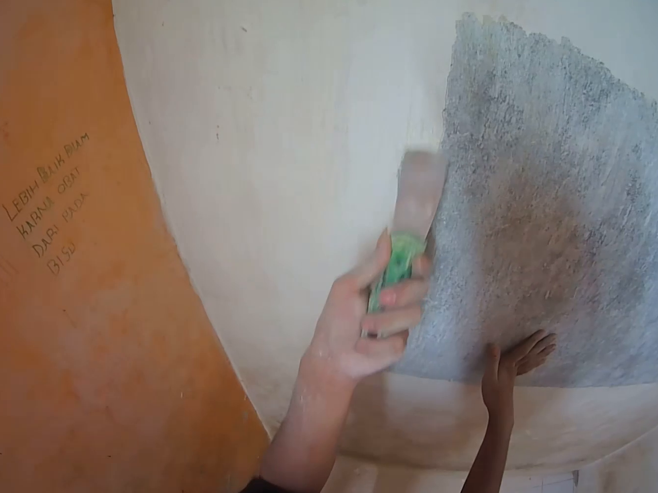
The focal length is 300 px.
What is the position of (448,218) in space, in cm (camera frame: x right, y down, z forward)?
(12.4, -3.0, 29.9)

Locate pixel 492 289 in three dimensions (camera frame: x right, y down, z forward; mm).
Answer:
(210, 52, 344)

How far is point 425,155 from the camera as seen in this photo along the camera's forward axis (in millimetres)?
251

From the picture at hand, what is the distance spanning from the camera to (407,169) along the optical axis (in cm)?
25.9

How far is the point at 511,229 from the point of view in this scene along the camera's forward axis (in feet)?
0.94

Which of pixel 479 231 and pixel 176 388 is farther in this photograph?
pixel 176 388

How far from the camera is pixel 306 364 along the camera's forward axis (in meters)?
0.26

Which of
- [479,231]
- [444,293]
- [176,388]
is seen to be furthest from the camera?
[176,388]

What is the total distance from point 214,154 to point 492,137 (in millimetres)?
281

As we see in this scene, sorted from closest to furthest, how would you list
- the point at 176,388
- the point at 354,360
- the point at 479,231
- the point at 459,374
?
the point at 354,360, the point at 479,231, the point at 176,388, the point at 459,374

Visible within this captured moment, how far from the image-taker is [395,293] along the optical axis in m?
0.24

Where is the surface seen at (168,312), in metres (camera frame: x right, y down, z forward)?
(-0.244, 0.100, 0.408)

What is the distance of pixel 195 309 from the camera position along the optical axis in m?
0.49

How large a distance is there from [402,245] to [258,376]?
0.59 m

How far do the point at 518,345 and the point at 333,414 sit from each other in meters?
0.32

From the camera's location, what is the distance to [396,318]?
0.23m

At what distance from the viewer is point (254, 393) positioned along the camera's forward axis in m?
0.77

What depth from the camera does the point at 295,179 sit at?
30.9 cm

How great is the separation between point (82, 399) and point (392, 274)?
37.4cm

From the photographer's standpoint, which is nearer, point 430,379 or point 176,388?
point 176,388

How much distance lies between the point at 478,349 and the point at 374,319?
298mm

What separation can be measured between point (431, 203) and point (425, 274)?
61 mm

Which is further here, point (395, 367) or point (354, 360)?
point (395, 367)
